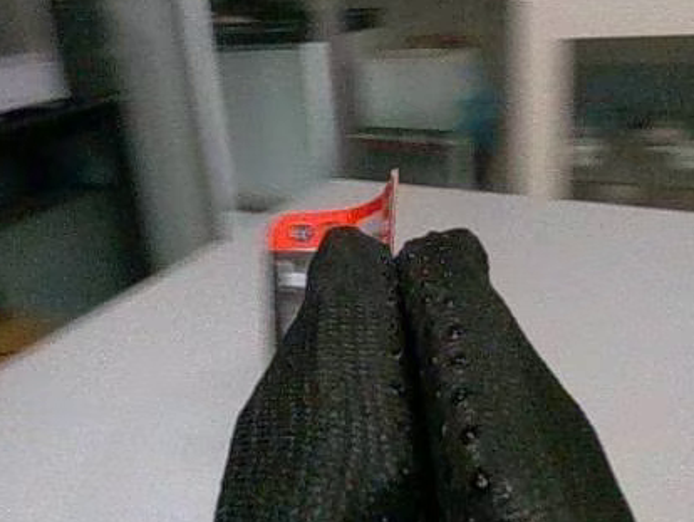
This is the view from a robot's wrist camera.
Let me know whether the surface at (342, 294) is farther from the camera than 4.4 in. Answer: No
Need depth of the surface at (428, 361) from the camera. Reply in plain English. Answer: About 2.8 in from the camera.
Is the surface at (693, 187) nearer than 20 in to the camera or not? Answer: No
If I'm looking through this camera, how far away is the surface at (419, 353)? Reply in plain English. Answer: Depth: 2.9 in.
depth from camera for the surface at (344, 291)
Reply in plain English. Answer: About 3.0 in.
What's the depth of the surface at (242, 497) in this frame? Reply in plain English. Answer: 2.4 in or so.
